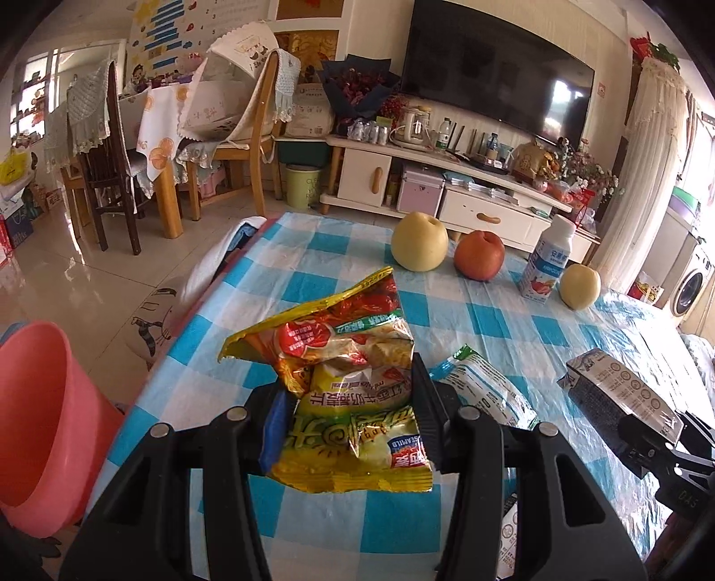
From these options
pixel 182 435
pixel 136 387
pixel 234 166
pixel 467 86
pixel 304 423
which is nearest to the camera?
pixel 182 435

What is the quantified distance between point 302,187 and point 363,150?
416mm

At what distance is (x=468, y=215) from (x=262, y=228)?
1230 mm

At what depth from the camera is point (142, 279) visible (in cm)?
91.2

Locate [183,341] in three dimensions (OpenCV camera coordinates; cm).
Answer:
(-15.7, 4.6, 21.5)

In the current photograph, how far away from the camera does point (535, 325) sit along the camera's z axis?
1.035 feet

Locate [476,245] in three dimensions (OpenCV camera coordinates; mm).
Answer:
(171, -65, 350)

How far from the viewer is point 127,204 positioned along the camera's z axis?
869 mm

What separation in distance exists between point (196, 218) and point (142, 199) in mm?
363

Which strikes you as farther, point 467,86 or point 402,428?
point 467,86

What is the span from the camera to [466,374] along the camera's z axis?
213 millimetres

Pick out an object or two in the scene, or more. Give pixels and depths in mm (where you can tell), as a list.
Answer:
- yellow snack wrapper (349, 402): 100 mm
- pink bin (40, 429)
- blue-and-white wrapper (487, 389): 202 mm

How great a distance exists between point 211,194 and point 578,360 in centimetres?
186.1

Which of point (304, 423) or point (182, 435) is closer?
point (182, 435)

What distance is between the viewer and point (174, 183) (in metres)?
1.108

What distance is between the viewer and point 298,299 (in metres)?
0.295

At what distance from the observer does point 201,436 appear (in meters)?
0.067

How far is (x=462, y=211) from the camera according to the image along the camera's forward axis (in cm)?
132.1
